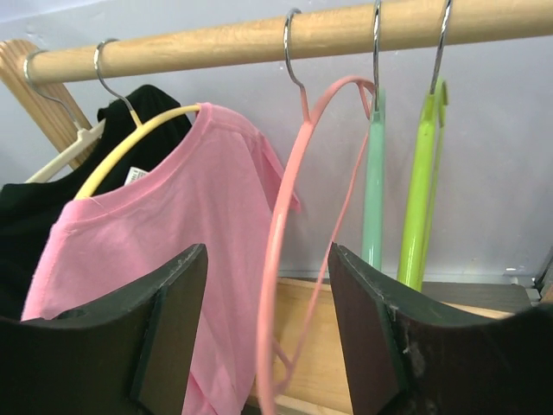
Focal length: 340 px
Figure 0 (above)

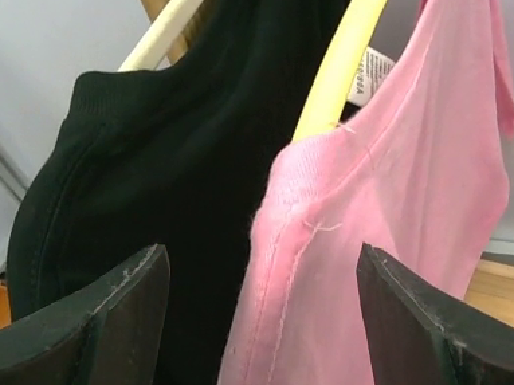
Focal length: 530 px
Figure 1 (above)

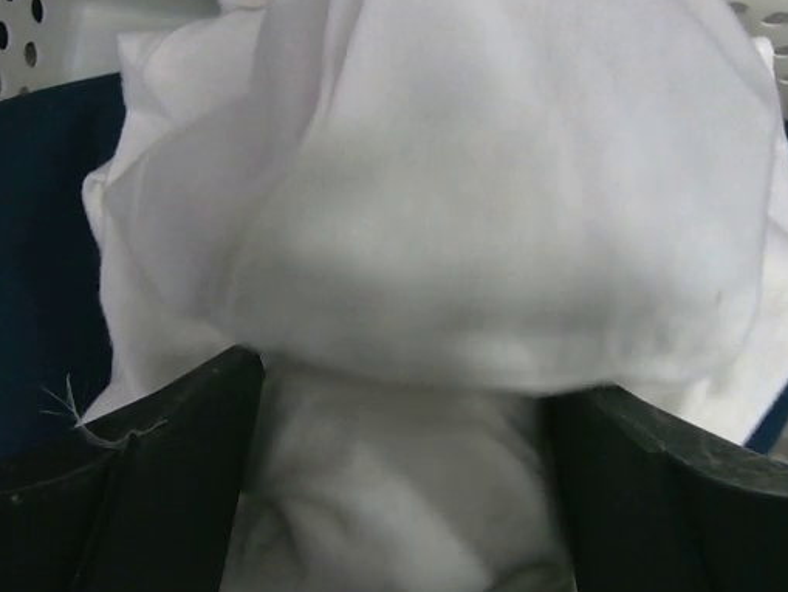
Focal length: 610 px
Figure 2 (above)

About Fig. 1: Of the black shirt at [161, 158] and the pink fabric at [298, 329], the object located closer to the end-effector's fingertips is the pink fabric.
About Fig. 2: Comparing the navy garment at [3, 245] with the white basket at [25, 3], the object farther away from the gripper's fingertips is the white basket.
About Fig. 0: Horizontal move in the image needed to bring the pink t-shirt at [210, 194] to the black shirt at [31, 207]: left.
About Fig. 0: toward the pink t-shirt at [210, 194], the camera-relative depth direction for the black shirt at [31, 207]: farther
